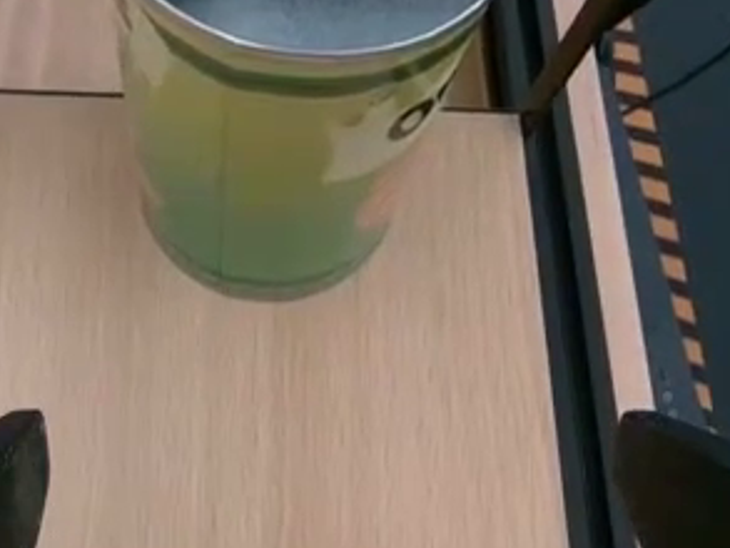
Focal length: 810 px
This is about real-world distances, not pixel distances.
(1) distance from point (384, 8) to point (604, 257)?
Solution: The distance separating point (384, 8) and point (604, 257) is roughly 15.5 centimeters.
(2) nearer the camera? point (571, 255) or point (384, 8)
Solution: When point (571, 255) and point (384, 8) are compared by distance to the camera, the closer is point (384, 8).
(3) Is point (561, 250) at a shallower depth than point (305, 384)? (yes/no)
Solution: No
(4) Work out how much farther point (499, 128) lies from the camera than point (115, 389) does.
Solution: Measured from the camera, point (499, 128) sits behind point (115, 389) by 4.5 centimeters.
